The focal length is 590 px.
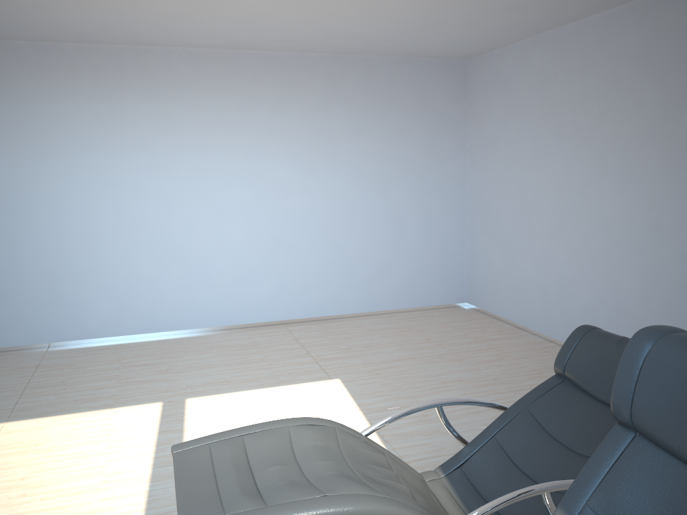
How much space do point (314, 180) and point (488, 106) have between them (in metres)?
2.10

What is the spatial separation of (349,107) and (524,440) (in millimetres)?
4757

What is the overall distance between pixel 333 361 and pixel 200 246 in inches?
78.7

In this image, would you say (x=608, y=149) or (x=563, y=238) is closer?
(x=608, y=149)

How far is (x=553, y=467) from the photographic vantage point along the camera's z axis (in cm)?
235

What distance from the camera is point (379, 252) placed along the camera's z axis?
6.91m

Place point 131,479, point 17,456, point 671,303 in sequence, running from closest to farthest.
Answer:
point 131,479, point 17,456, point 671,303

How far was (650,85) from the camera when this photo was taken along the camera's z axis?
447cm

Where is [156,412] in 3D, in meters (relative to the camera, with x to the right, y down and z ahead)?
(-1.34, 1.11, 4.28)

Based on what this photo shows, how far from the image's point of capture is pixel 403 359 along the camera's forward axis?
210 inches

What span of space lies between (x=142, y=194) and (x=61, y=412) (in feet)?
8.04

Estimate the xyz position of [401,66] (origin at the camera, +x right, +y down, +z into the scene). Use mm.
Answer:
(652, -2152, 6683)

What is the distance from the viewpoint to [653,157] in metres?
4.49

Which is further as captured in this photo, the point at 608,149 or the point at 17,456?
the point at 608,149

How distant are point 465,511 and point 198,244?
178 inches

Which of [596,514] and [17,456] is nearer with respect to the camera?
[596,514]

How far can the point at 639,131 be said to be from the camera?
15.1 feet

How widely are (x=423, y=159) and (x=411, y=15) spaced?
2.23m

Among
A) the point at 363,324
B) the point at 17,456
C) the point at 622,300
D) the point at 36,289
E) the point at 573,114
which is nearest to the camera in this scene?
the point at 17,456

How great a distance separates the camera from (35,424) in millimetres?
4102

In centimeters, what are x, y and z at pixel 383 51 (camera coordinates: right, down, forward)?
(43, -220, 638)

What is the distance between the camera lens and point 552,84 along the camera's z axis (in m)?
5.54

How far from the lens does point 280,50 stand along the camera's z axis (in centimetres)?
620
